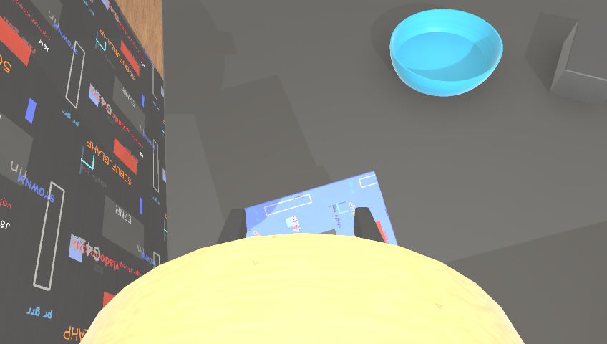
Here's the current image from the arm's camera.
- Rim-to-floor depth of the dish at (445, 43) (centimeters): 2
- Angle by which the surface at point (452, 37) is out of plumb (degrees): 89
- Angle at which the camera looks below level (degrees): 59
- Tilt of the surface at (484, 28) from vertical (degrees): 5
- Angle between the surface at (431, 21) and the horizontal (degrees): 77
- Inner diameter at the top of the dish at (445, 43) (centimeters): 10
